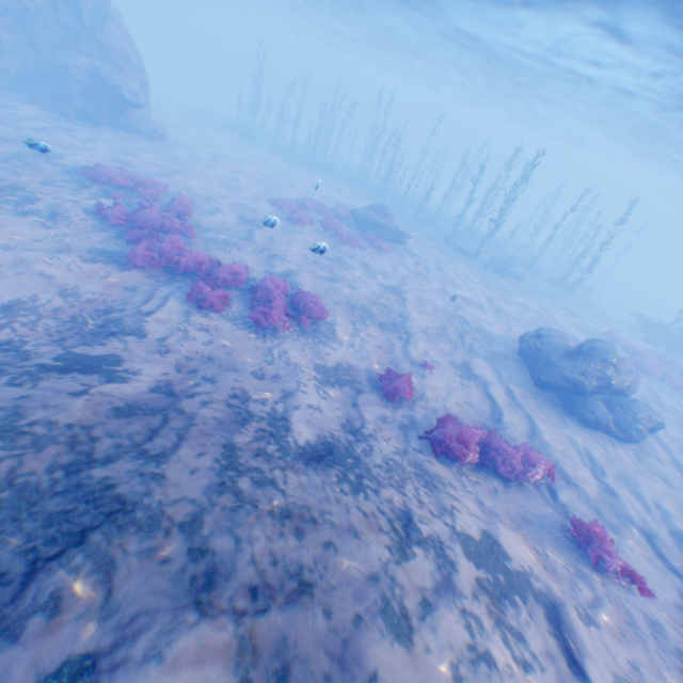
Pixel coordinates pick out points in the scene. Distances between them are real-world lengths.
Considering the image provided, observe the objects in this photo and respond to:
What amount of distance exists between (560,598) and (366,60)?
6410cm

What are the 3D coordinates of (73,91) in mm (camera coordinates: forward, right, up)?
(19500, -15326, 14290)

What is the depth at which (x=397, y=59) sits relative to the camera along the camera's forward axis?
1609 inches

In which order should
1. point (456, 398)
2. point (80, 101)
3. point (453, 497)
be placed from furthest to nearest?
point (80, 101) → point (456, 398) → point (453, 497)

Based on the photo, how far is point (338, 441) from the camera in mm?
6523

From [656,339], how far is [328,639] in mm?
32427

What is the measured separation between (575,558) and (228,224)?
16025 mm

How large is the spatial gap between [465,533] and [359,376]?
4.95m

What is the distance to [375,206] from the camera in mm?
22516

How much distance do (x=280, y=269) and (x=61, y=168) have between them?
10.2 metres

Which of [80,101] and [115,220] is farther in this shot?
[80,101]

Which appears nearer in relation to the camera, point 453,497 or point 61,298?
point 453,497

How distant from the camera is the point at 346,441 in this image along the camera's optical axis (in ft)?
21.8

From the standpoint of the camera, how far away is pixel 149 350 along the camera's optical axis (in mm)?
7473

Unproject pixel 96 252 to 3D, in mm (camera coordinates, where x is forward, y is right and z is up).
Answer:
(10109, -7250, 2638)

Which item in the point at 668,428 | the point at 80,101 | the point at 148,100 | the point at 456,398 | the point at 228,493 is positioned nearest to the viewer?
the point at 228,493

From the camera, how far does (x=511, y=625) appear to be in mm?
4207

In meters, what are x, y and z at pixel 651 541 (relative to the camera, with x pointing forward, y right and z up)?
(7.82, 7.10, -4.58)

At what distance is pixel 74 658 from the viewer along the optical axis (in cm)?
248

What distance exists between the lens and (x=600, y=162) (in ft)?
174

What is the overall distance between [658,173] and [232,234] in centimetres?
5488

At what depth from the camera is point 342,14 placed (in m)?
31.9

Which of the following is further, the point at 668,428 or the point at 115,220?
the point at 668,428
